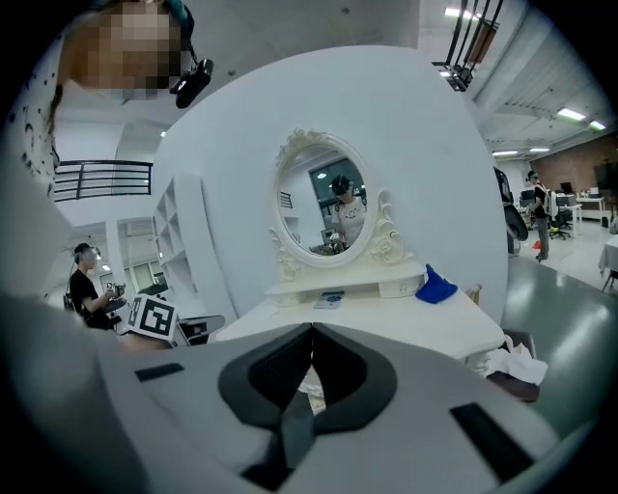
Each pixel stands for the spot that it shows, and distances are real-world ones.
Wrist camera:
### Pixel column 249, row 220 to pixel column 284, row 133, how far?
56.8 centimetres.

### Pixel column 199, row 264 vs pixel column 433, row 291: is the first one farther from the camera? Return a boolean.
True

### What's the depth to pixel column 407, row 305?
43.0 centimetres.

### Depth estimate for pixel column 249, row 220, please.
89.9 centimetres.

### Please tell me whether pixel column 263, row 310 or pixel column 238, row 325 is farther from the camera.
Pixel column 263, row 310.

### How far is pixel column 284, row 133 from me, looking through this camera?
68.6 centimetres.

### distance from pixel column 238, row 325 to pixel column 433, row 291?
81.2 centimetres.

